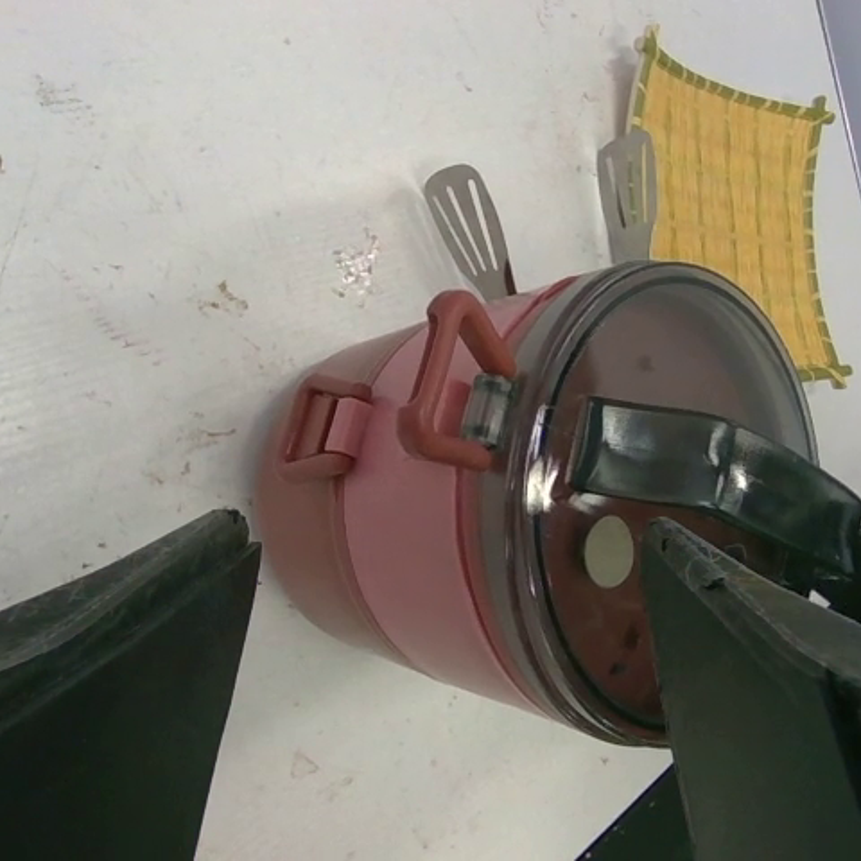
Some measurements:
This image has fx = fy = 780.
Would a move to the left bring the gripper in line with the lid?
No
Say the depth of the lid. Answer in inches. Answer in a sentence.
The image puts the lid at a depth of 9.0 inches.
